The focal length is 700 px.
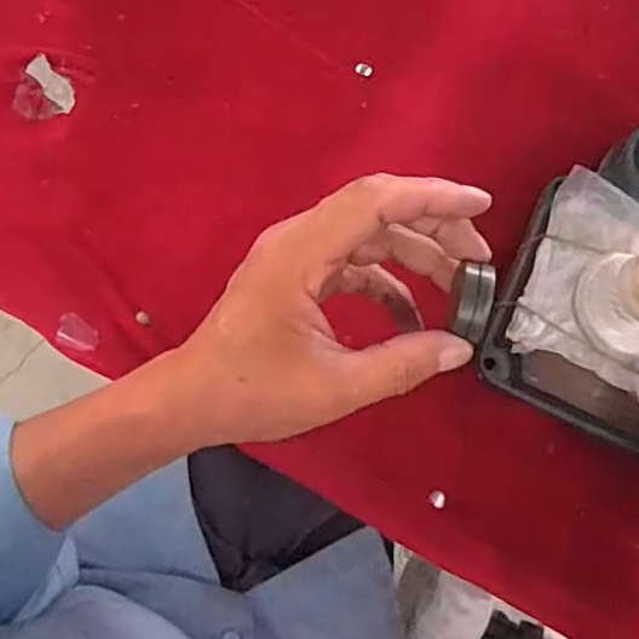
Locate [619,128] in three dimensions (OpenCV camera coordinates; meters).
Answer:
(0.197, -0.127, 0.451)

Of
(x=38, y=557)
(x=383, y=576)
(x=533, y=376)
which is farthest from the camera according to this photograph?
(x=383, y=576)

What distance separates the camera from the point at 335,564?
555 mm

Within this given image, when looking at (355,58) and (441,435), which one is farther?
(355,58)

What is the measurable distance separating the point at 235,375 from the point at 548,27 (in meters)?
0.358

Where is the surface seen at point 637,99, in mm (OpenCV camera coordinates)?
(210, -147, 451)

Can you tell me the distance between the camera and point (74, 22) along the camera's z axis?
47.2 centimetres

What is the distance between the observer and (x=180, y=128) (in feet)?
1.510

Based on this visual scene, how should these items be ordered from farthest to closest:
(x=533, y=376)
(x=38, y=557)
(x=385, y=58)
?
(x=385, y=58), (x=533, y=376), (x=38, y=557)

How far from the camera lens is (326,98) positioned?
470 mm

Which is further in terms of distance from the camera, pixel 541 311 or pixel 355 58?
pixel 355 58

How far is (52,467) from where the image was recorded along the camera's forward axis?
12.03 inches

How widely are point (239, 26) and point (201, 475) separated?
316 millimetres

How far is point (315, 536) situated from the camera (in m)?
0.566

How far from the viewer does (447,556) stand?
42.4cm

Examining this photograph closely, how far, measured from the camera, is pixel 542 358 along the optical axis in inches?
16.10

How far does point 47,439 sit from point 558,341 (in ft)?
0.905

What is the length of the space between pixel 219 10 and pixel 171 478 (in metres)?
0.334

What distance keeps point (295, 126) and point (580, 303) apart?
0.701 feet

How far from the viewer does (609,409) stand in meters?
0.409

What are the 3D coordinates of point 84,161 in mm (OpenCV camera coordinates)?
(-156, -107, 450)

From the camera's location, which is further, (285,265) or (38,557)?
(38,557)

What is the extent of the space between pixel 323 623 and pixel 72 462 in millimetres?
282
